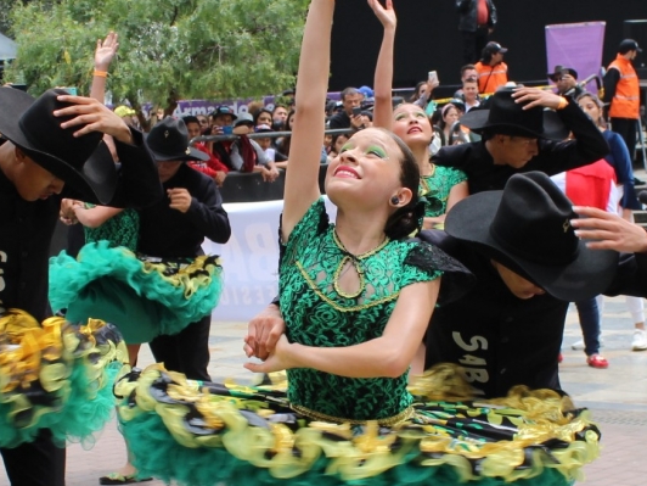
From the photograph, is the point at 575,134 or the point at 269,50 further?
the point at 269,50

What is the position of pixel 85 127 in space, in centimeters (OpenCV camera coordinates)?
(-77, -37, 523)

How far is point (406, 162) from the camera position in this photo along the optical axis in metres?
4.48

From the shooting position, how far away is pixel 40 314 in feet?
18.3

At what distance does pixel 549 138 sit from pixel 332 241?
1.62m

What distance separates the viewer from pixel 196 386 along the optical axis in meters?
4.47

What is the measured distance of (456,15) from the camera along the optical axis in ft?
109

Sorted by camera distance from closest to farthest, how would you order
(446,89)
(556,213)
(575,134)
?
(556,213) → (575,134) → (446,89)

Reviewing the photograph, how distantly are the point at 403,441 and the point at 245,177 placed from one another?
15.5 metres

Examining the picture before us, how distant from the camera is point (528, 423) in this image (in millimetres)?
4624

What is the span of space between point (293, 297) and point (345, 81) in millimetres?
31672

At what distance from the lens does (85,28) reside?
32411 millimetres

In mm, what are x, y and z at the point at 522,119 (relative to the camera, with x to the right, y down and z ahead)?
(697, -429, 5745)

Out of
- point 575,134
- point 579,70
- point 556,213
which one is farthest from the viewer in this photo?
point 579,70

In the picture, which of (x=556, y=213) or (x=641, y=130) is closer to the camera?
(x=556, y=213)

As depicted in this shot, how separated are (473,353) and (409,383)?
295 millimetres

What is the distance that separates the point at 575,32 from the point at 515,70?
6.16 m

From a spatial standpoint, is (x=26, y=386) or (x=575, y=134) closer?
(x=26, y=386)

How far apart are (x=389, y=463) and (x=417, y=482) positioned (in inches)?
3.6

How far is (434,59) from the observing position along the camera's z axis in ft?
113

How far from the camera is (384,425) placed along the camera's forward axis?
4.33 m

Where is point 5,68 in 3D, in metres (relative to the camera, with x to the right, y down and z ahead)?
(-5.69, -3.11, 28.96)

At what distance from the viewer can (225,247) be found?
16.9m
